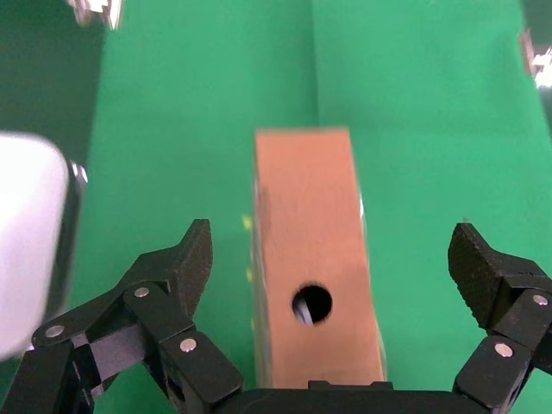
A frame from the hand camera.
- the point at (x=43, y=79) depth value: 54.2 centimeters
- the point at (x=32, y=88) observed depth: 53.8 centimeters
- far object the point at (x=33, y=40) vs the point at (x=212, y=212): the point at (x=33, y=40)
- 3D dist the point at (x=35, y=128) to the point at (x=33, y=40): 14.0 centimeters
